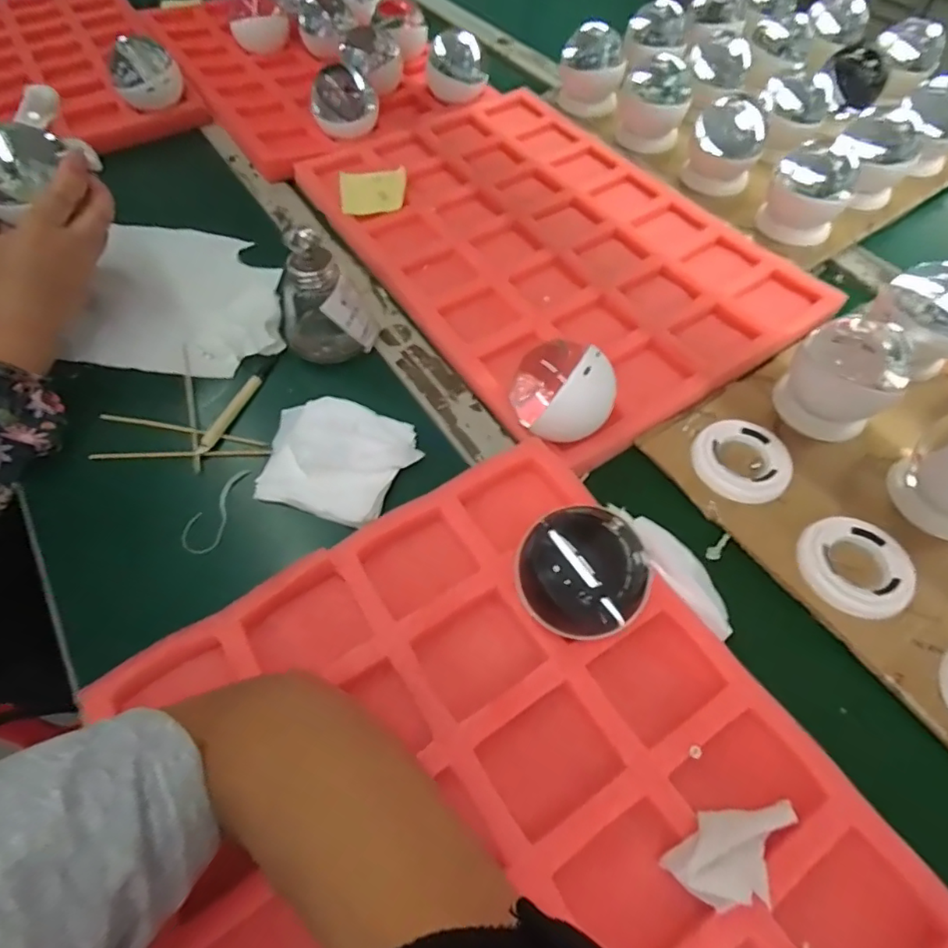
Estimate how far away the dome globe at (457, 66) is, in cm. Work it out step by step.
Endpoints: (457, 28), (457, 104)
Real span: about 9.4 cm
Span in pixels = 104 - 28 = 76 px
Focal length: about 560 px
Depth = focal length * real span / span in pixels = 560 * 9.4 / 76 = 69.3 cm
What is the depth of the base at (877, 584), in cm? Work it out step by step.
Endpoints: (797, 566), (914, 567)
Real span: about 8.0 cm
Span in pixels = sqrt((914 - 797)^2 + (567 - 566)^2) = 117 px
Depth = focal length * real span / span in pixels = 560 * 8.0 / 117 = 38.3 cm
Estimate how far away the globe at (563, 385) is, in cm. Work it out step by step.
Endpoints: (508, 393), (617, 393)
Real span: about 8.1 cm
Span in pixels = 617 - 508 = 109 px
Depth = focal length * real span / span in pixels = 560 * 8.1 / 109 = 41.6 cm
